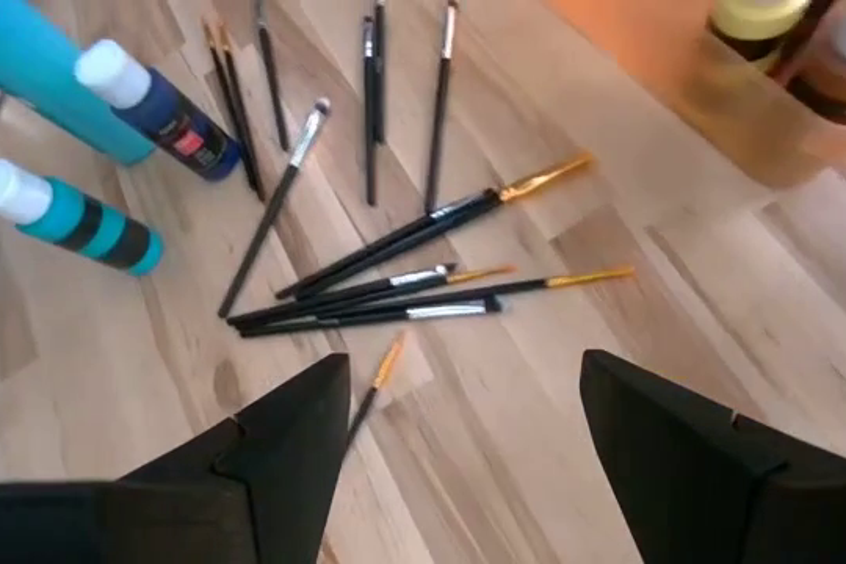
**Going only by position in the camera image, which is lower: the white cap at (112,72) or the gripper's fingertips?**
the gripper's fingertips

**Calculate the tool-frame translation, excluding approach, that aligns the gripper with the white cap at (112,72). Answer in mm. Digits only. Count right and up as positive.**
[-168, 65]

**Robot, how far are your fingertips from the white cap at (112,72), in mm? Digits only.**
251

